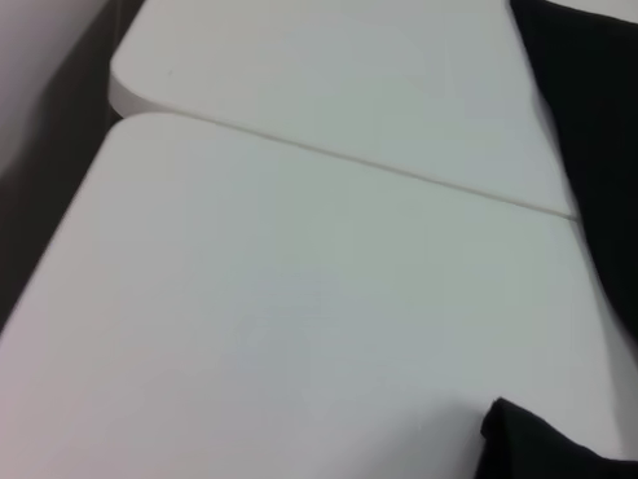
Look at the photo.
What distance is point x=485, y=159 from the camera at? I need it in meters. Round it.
0.41 m

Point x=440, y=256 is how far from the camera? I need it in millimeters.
343 mm

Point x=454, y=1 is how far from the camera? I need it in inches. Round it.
22 in

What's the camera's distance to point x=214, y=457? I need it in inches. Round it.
9 in

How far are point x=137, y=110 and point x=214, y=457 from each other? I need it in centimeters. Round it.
19 cm

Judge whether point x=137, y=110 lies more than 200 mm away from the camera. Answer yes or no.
Yes

